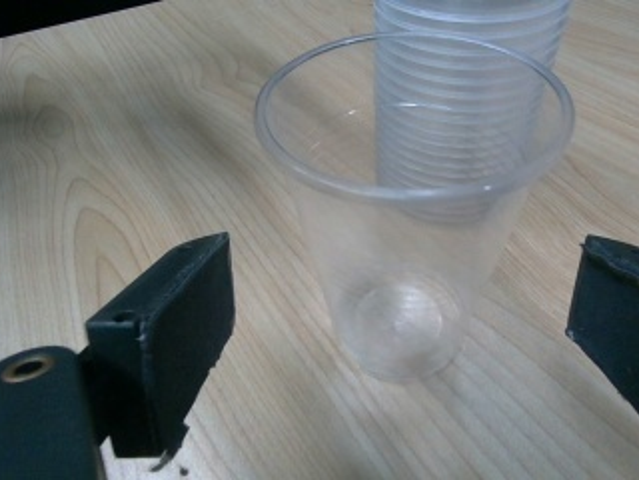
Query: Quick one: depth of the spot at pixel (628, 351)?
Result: 0.074 meters or so.
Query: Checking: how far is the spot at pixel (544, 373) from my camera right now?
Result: Roughly 0.143 meters.
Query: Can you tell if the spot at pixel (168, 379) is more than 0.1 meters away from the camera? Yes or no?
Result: No.
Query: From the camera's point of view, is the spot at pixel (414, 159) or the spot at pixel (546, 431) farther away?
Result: The spot at pixel (414, 159), it's more distant.
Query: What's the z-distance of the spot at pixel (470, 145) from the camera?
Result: Depth: 0.161 meters.
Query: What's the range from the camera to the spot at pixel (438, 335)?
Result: Somewhere near 0.124 meters.
